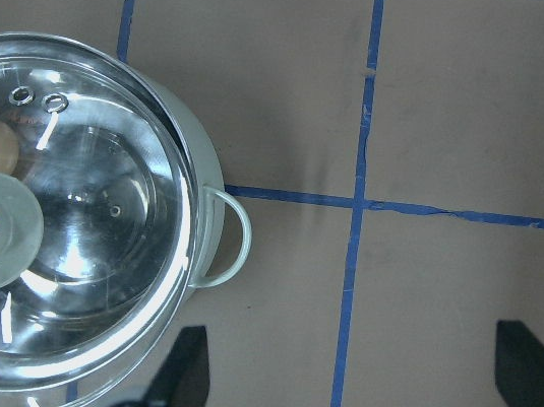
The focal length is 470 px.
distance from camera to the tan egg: 38 centimeters
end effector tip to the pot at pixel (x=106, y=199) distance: 32 centimeters
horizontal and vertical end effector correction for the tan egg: left: 27 centimeters, up: 5 centimeters
